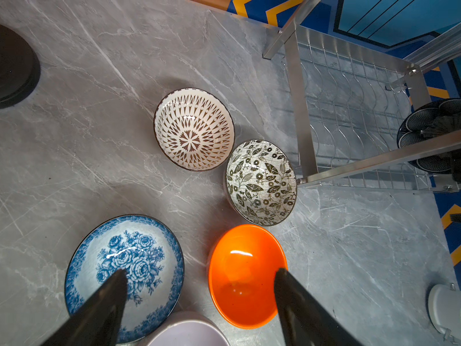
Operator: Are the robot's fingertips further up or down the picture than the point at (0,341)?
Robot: Up
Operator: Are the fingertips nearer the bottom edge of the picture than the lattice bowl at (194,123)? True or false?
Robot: True
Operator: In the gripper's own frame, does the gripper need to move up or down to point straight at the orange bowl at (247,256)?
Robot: Down
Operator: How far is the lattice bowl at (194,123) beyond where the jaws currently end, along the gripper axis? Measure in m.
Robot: Approximately 0.243 metres
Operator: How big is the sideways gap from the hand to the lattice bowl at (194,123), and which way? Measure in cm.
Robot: Left: 1.3 centimetres
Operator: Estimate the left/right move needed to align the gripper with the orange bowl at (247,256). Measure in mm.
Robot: Right: 65 millimetres
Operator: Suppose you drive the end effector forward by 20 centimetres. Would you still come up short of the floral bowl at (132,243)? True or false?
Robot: False
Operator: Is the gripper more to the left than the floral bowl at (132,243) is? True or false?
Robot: False
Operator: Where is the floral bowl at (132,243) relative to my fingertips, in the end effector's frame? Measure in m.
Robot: Left: 0.090 metres, down: 0.104 metres, forward: 0.122 metres
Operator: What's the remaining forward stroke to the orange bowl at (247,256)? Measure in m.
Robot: Approximately 0.134 metres
